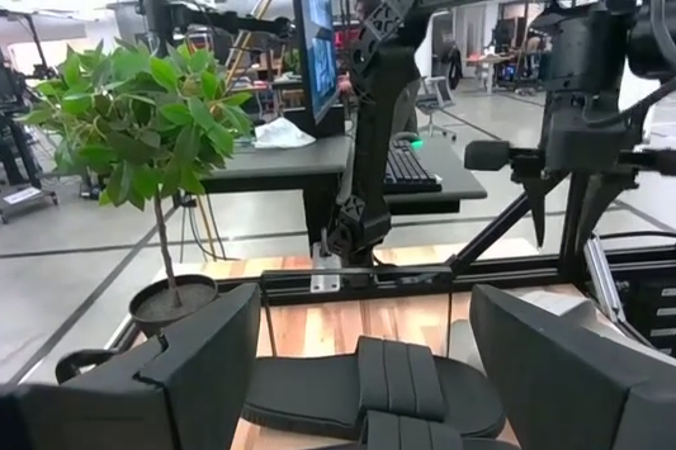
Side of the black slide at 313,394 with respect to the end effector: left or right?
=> Left.
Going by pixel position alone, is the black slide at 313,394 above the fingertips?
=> No.
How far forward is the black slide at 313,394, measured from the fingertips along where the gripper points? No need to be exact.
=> Approx. 0.24 metres.
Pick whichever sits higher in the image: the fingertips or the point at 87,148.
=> The point at 87,148.
